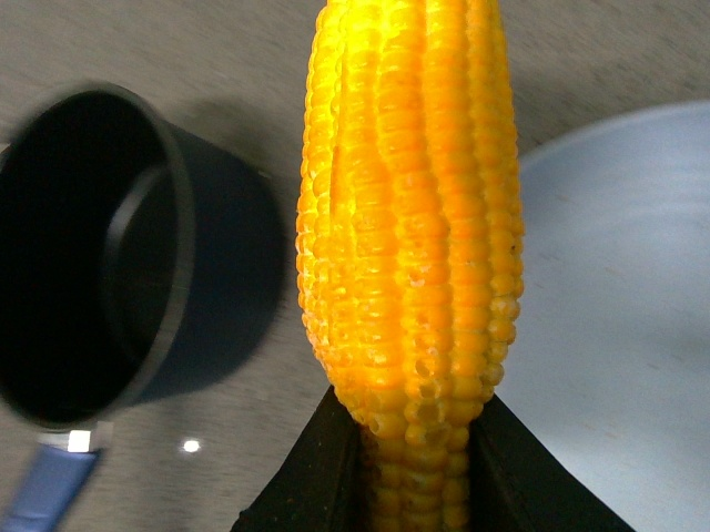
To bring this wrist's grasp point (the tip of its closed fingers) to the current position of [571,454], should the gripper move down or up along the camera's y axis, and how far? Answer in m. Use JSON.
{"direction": "down", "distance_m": 0.053}

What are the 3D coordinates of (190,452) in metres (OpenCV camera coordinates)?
(-0.103, 0.113, 0.274)

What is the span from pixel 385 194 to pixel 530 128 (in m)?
0.158

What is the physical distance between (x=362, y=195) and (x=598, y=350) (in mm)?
150

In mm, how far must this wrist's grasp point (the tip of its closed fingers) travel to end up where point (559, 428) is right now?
121

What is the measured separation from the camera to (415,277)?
72mm

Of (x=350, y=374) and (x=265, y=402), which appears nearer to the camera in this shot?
(x=350, y=374)

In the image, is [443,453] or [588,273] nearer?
[443,453]

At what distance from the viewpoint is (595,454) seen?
0.580ft

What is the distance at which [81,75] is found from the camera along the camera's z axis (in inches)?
13.85

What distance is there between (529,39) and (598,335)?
14.0 centimetres

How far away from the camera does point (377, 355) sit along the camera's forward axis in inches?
2.84

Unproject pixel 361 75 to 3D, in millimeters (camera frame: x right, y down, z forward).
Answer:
(1, -35, 80)

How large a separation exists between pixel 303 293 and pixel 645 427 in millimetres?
160

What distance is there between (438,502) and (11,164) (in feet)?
0.930

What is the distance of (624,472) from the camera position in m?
0.173

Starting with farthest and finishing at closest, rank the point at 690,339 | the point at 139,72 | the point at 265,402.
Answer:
the point at 139,72
the point at 265,402
the point at 690,339

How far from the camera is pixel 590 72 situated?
0.194 metres

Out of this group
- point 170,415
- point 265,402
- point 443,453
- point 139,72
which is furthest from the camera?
point 139,72

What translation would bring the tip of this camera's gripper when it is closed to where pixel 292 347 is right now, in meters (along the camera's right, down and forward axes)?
(-0.043, 0.020, 0.147)

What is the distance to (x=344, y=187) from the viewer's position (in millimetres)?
78

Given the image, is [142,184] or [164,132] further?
[142,184]

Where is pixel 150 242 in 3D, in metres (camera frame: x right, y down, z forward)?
(-0.138, -0.020, 0.296)

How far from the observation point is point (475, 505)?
7.8 cm

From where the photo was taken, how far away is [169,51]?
31.1 centimetres

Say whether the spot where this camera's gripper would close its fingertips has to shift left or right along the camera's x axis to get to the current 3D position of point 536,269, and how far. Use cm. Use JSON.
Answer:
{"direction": "right", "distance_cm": 7.0}

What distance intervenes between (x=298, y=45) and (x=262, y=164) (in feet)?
0.244
